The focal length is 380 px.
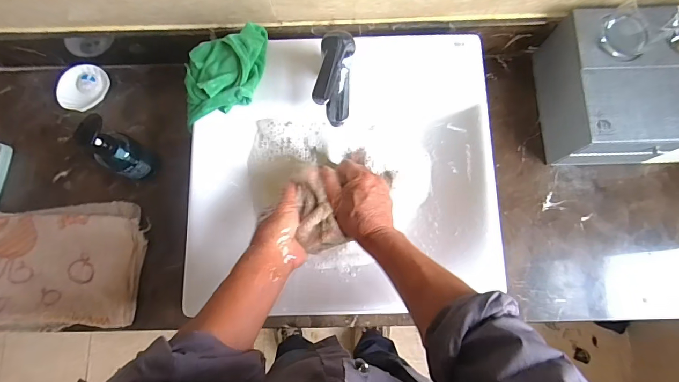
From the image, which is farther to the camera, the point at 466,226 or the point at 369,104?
the point at 369,104

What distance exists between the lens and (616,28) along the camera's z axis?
60.4 centimetres

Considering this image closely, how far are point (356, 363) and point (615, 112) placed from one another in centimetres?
57.1

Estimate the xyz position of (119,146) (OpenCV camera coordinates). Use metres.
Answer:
(-0.377, -0.077, 0.650)

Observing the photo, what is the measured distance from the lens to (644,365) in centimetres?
119.8

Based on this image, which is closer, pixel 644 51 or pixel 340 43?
pixel 340 43

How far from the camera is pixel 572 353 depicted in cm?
127.1

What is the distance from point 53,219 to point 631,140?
100.4cm

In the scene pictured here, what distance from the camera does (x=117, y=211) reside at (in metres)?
0.734

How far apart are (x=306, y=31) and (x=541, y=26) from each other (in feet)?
1.387

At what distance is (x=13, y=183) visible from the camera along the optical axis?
0.786 metres

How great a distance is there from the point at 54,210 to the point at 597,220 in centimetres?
101.6

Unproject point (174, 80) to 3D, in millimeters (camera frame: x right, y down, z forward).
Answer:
(-325, -218, 746)

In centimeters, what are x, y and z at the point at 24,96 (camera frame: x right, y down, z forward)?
(-68.8, -20.7, 82.7)

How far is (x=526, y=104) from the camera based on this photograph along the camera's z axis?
75.5 centimetres

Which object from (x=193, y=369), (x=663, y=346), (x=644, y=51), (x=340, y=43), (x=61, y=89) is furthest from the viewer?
(x=663, y=346)

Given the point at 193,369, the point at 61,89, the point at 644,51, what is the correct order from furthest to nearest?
the point at 61,89 → the point at 644,51 → the point at 193,369

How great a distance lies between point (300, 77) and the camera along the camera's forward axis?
0.622 metres

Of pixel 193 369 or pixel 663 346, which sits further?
pixel 663 346

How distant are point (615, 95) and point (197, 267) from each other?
707mm

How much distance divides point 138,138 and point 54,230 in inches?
9.11

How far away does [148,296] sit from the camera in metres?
0.700

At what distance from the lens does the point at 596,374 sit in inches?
50.77
